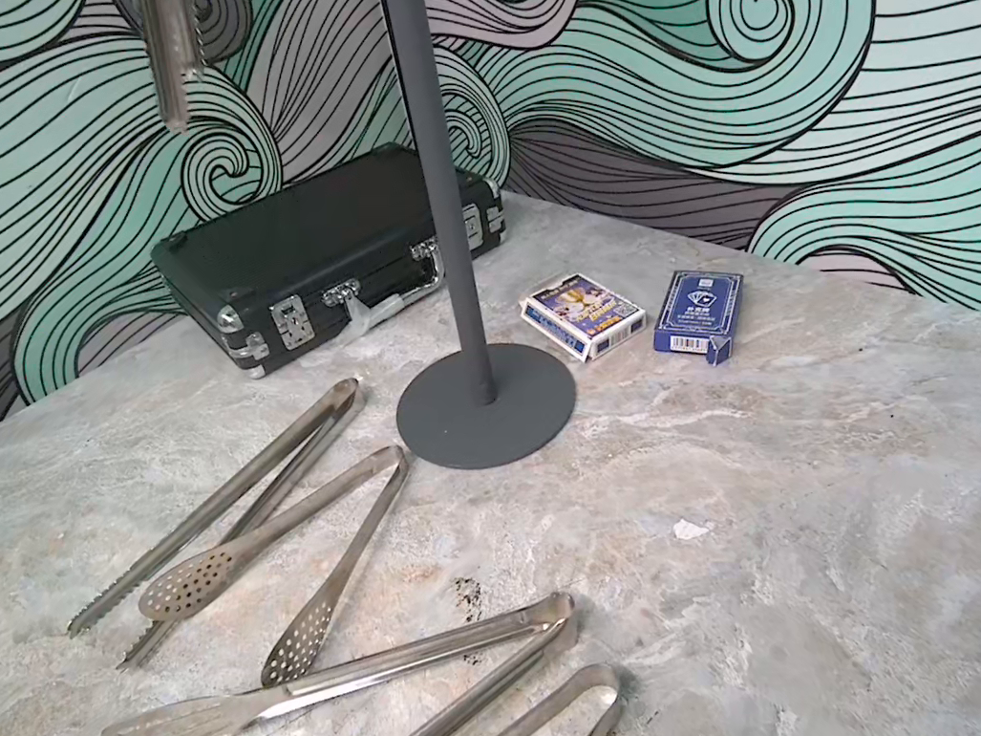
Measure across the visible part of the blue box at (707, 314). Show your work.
Actual span ≈ 6.2 cm
Edges: (664, 304), (736, 322)
Span in the image = √((736 - 664)² + (322 - 304)²) = 74 px
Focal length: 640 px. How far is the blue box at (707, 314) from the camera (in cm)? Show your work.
Distance = focal length × actual span / span in the image = 640 × 6.2 / 74 = 53.6 cm
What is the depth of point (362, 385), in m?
0.564
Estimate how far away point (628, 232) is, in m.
0.688
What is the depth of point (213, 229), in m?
0.655
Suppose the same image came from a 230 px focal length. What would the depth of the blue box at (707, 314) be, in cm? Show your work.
Distance = focal length × actual span / span in the image = 230 × 6.2 / 74 = 19.3 cm
